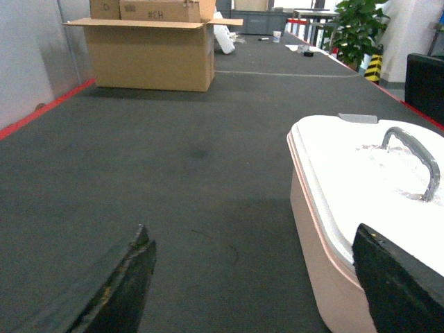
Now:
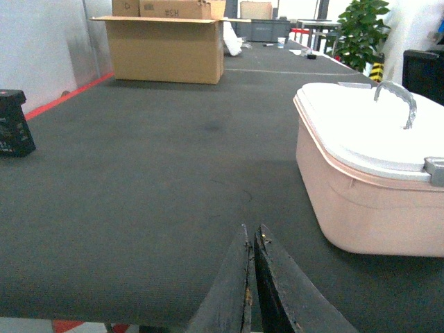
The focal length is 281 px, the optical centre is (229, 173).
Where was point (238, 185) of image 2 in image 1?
[223, 238]
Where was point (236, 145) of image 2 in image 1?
[223, 177]
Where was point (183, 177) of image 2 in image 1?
[160, 226]
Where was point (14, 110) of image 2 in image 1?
out of view
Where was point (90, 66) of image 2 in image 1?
[68, 73]
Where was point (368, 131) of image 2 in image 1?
[377, 211]
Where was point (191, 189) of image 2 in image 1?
[168, 245]
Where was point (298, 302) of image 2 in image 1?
on the gripper
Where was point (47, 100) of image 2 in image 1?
[18, 117]
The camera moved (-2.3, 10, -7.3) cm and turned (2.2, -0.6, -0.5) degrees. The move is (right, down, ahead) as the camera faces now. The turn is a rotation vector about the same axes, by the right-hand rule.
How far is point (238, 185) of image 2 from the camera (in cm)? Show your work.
Match in image 1: (223, 238)
Lens distortion: small
Without the rotation = (223, 238) rotated by (-2.2, 0.6, 0.5) degrees = (225, 249)
Shift in y = 249 − 185 = 64 px
Pixels from centre = 249 − 173 = 76 px
Depth = (focal length × move down − pixels from centre × move ahead) / shift = (281 × 10 − 76 × (-7.3)) / 64 = (2810 − (-554.8)) / 64 = 3364.8 / 64 = 52.6 cm
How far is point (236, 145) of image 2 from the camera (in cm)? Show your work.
Match in image 1: (223, 177)
Lens distortion: small
Without the rotation = (223, 177) rotated by (-2.2, 0.6, 0.5) degrees = (226, 188)
Shift in y = 188 − 145 = 43 px
Pixels from centre = 188 − 173 = 15 px
Depth = (focal length × move down − pixels from centre × move ahead) / shift = (281 × 10 − 15 × (-7.3)) / 43 = (2810 − (-109.5)) / 43 = 2919.5 / 43 = 67.9 cm
